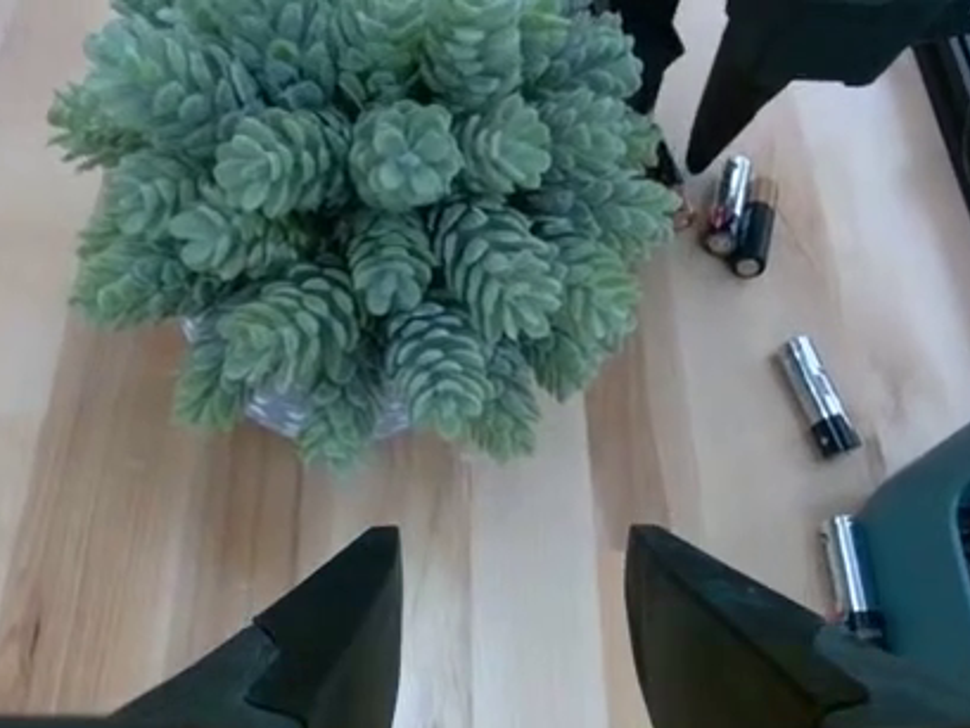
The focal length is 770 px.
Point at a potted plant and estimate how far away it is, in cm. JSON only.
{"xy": [444, 193], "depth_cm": 14.2}
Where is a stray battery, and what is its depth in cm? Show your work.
Location: (836, 435)
Edge pixels: (787, 340), (842, 451)
Size in the image = √((842 − 787)² + (451 − 340)²) = 124 px
True size ≈ 4.8 cm
Depth = focal length × true size ÷ size in the image = 770 × 4.8 ÷ 124 = 29.8 cm
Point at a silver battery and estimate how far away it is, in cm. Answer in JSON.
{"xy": [724, 216], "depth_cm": 32.4}
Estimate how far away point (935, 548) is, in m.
0.240
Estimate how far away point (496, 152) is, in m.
0.145
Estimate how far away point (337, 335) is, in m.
0.151
